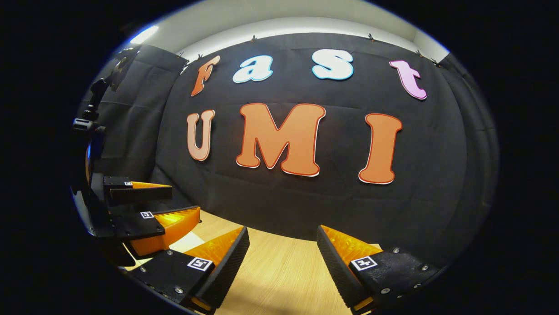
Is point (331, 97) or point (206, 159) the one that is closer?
point (331, 97)

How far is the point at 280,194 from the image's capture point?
582 millimetres

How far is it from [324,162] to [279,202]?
10.54 inches

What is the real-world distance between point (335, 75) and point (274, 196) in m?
0.63

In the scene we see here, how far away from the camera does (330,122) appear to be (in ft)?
1.63

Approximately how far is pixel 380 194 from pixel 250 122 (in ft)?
2.06

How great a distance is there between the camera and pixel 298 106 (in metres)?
0.53

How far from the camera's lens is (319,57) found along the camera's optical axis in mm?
489

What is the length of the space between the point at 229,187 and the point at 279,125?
408 millimetres

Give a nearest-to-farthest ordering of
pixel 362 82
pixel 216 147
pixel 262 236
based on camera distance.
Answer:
pixel 362 82 < pixel 262 236 < pixel 216 147

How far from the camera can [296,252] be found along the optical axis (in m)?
0.48

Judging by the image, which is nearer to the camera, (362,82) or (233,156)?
(362,82)

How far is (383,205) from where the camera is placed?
44.4 centimetres

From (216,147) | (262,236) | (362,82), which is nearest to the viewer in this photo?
(362,82)

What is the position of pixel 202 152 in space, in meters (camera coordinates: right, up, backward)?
(-0.411, 0.037, -0.704)

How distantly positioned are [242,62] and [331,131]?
64.0 centimetres

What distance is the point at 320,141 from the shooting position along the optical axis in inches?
20.19

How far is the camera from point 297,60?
20.69 inches

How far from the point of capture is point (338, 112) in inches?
19.09

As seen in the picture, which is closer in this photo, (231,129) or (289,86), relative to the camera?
(289,86)

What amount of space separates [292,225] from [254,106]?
61.6 centimetres

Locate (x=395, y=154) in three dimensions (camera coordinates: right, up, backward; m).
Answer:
(0.439, 0.021, -0.422)

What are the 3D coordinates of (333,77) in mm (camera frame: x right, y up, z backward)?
(215, 376, -482)
